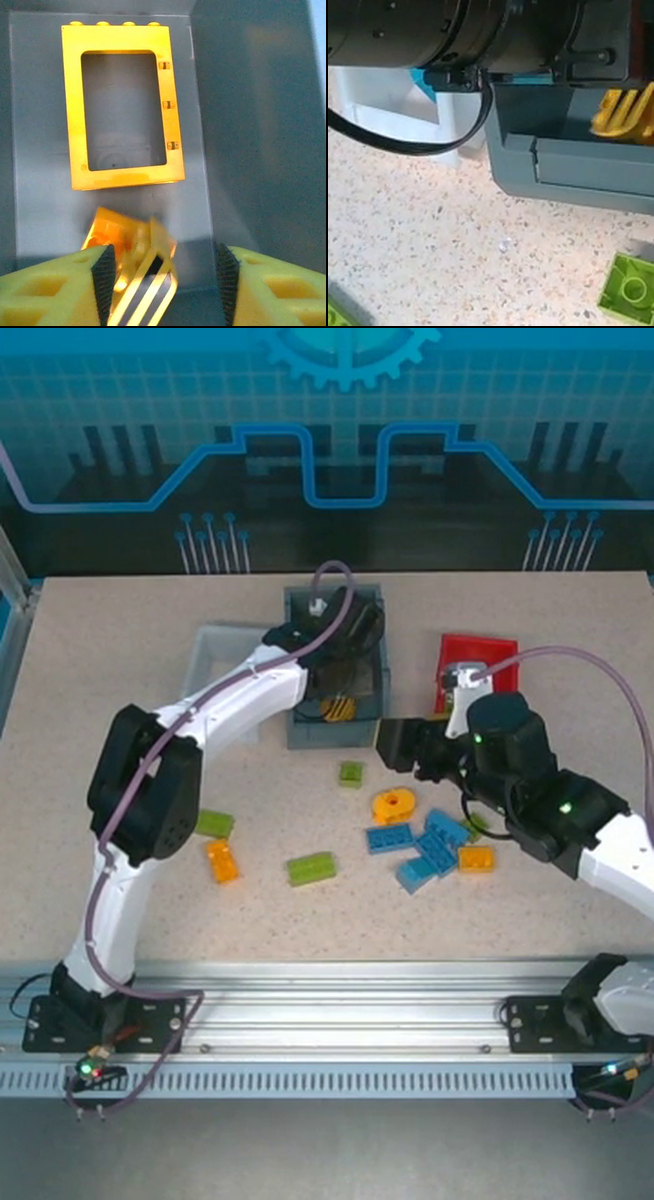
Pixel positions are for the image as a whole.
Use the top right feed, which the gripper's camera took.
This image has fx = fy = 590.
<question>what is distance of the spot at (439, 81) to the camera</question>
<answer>Approx. 20.6 centimetres</answer>
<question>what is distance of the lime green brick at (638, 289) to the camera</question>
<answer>Approx. 32.2 centimetres</answer>
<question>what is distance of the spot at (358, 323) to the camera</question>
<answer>Approx. 41.1 centimetres</answer>
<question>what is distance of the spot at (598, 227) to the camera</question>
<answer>Approx. 36.6 centimetres</answer>
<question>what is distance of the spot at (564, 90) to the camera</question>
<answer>Approx. 40.4 centimetres</answer>
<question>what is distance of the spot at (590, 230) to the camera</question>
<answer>Approx. 36.8 centimetres</answer>
